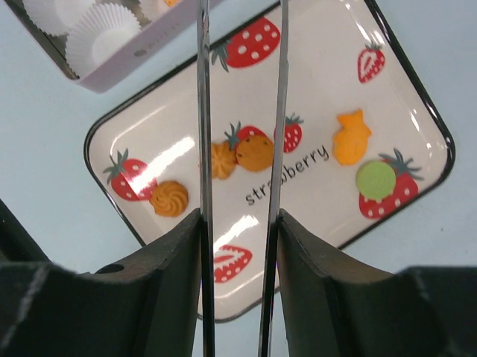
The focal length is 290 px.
If the camera pans steadily, which direction, left or right, keeps the green cookie at (375,176) in view the longest? -> right
If the green cookie at (375,176) must end up exactly halfway across the photo, which way does it travel, right or left? -> left
If this photo were printed on thin paper and viewed from the printed side, on which side would the tray at (350,67) be: right or left? -> right
